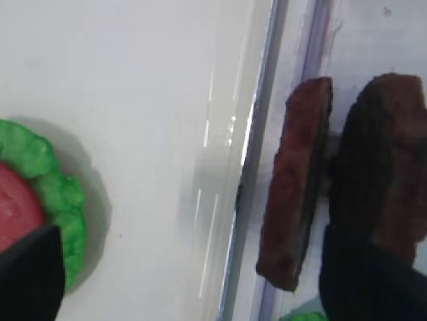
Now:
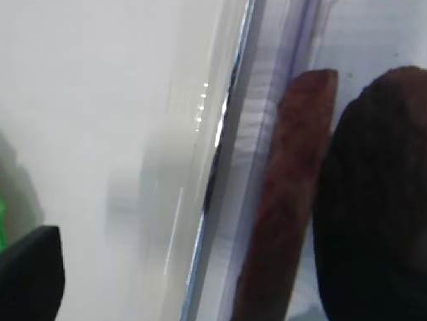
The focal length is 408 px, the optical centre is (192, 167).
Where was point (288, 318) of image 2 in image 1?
[314, 295]
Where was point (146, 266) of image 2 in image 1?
[192, 249]
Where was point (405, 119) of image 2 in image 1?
[381, 108]
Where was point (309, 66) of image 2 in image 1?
hidden
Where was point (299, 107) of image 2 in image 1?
[300, 101]
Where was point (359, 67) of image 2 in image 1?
[362, 80]
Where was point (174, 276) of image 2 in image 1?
[216, 257]
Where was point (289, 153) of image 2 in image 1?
[293, 132]
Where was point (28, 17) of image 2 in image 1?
[102, 54]
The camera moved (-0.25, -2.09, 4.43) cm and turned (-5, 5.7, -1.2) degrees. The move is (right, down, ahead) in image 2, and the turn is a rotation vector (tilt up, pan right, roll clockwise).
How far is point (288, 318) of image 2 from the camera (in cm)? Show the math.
Same point in image 1: (314, 295)
Lens distortion: small
Corrected for the turn = (314, 295) rotated by (5, -5.7, 1.2) degrees = (266, 256)
Parallax in y = 256 - 318 = -62 px
Pixels from centre = 256 - 167 = 89 px
Depth = (focal length · move down - pixels from centre · move ahead) / parallax = (408 · (-2.09) - 89 · 4.43) / (-62) = (-852.72 - 394.27) / (-62) = -1246.99 / (-62) = 20.1 cm
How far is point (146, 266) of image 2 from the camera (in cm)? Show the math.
Same point in image 1: (192, 249)
Lens distortion: small
Corrected for the turn = (192, 249) rotated by (5, -5.7, 1.2) degrees = (150, 212)
Parallax in y = 212 - 266 = -54 px
Pixels from centre = 212 - 167 = 45 px
Depth = (focal length · move down - pixels from centre · move ahead) / parallax = (408 · (-2.09) - 45 · 4.43) / (-54) = (-852.72 - 199.35) / (-54) = -1052.07 / (-54) = 19.5 cm
